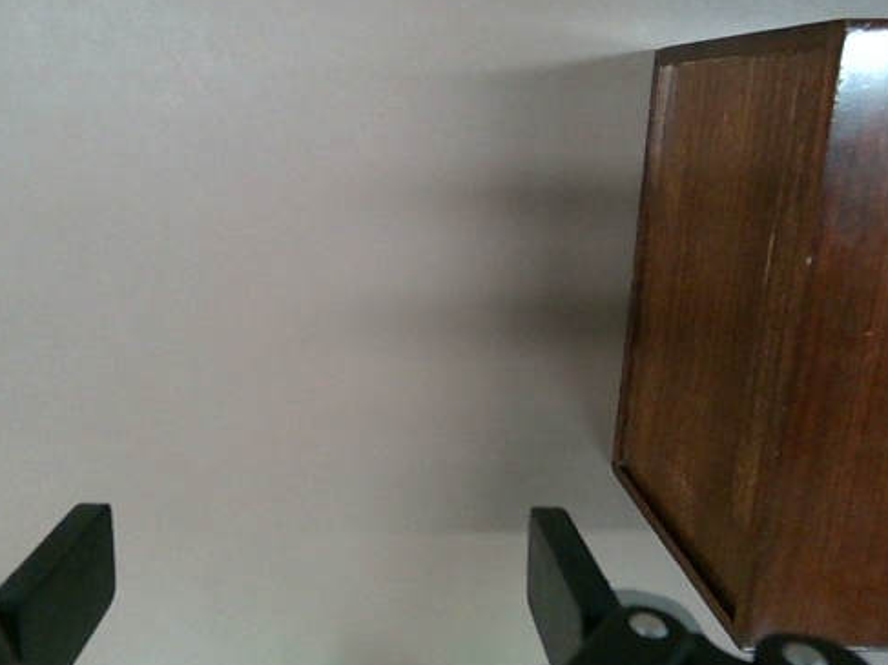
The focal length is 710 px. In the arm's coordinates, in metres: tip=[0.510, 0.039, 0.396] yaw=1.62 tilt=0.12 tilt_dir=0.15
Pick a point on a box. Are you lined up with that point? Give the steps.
Box: pixel (770, 361)
Where the gripper would land: (345, 251)
Gap right in the image ≈ 0.232 m
Gap up in the image ≈ -0.032 m
Image right, in the arm's axes = (cos(yaw), sin(yaw)) = (cos(1.62), sin(1.62)) = (-0.049, 0.999)
Image up, in the arm's axes = (-sin(yaw), cos(yaw)) = (-0.999, -0.049)
Move = gap right * image right + gap up * image up = 0.232 * (-0.049, 0.999) + (-0.032) * (-0.999, -0.049) = (0.021, 0.233) m
Target = tip + move = (0.510, 0.039) + (0.021, 0.233) = (0.531, 0.272) m
Distance to move = sqrt(0.021^2 + 0.233^2) = 0.234 m
Lined up (within 0.02 m)? 0.234 >= 0.02, so no
